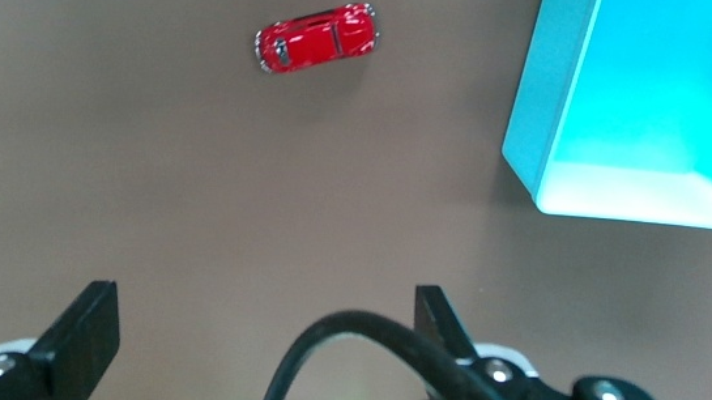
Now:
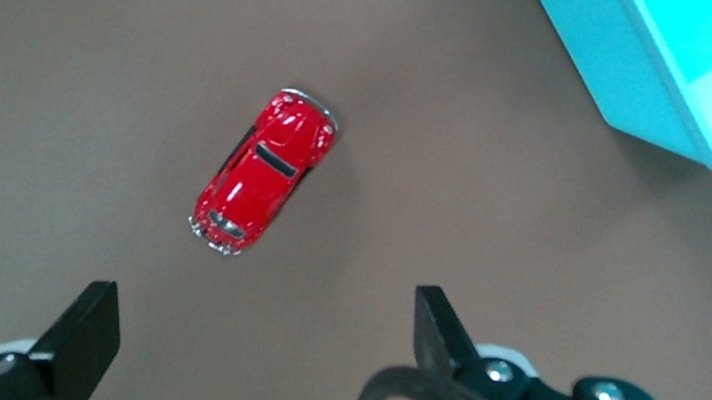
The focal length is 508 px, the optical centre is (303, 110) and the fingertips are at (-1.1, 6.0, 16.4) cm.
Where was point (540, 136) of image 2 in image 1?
[465, 134]
